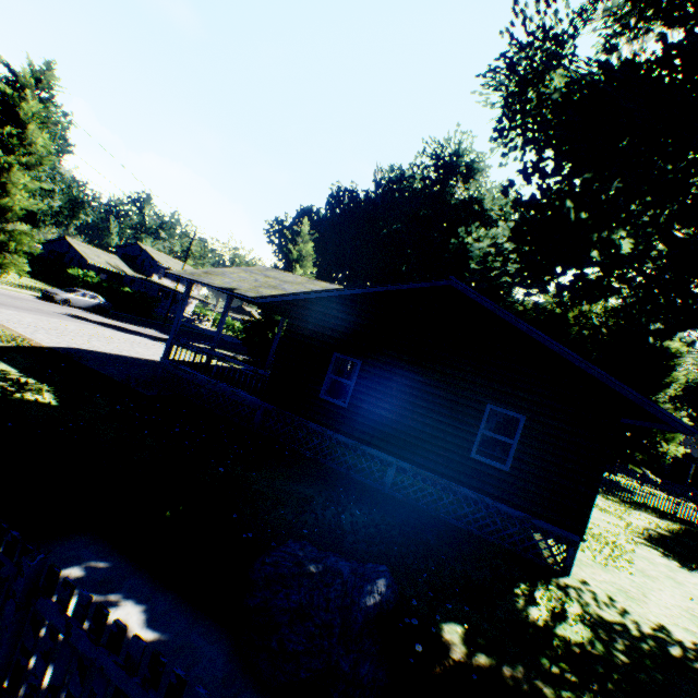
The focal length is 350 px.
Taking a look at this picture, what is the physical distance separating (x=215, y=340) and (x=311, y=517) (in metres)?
11.2

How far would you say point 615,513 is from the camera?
62.7 feet

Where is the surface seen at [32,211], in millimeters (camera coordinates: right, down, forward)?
(-37788, -16455, 41625)

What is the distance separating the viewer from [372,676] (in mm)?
4656

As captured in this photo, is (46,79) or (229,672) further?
(46,79)

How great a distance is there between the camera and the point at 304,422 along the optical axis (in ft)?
38.2

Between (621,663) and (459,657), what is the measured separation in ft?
11.9

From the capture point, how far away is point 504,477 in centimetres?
964

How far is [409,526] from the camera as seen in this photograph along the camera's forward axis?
28.8 feet

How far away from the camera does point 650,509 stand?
2430 centimetres

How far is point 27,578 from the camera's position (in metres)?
2.71

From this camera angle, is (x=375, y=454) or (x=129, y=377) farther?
(x=129, y=377)

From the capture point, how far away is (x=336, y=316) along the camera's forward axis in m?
11.9

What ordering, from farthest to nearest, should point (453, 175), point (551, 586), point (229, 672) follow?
point (453, 175)
point (551, 586)
point (229, 672)

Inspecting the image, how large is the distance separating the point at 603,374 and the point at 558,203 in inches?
244

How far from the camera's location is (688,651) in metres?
7.30

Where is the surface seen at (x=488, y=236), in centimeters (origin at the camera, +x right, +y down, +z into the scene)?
(1617, -1313, 4059)

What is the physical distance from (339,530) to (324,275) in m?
48.2

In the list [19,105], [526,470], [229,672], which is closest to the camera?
[229,672]

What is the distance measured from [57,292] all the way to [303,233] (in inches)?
805

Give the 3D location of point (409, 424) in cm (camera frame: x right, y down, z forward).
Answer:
(185, 231, 1064)

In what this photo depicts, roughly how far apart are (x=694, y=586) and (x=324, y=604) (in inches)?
549
